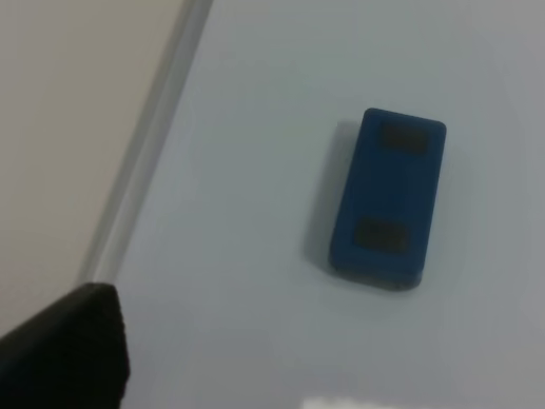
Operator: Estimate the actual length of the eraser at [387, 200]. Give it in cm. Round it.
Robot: Looks like 11 centimetres.
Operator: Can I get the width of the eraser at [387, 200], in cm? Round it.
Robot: Around 6 centimetres across.
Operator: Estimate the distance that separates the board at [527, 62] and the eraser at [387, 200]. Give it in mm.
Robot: roughly 165 millimetres
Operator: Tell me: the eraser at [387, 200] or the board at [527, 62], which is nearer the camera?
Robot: The closer one is the eraser.
